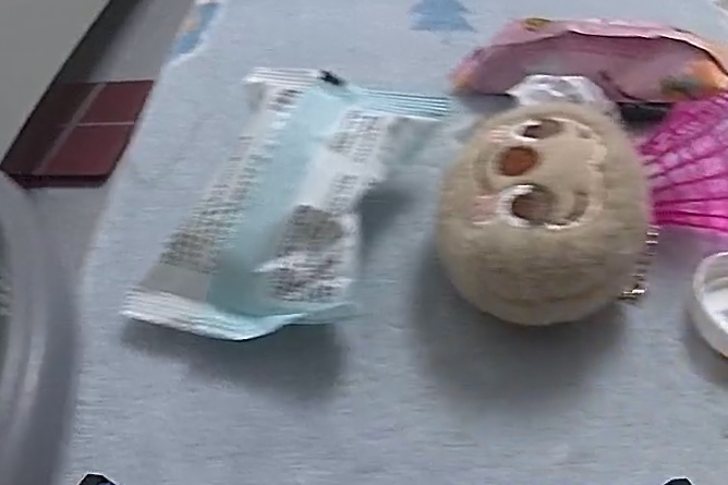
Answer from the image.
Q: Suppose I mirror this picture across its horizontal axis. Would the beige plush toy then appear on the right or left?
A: right
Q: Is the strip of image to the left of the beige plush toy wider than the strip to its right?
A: yes
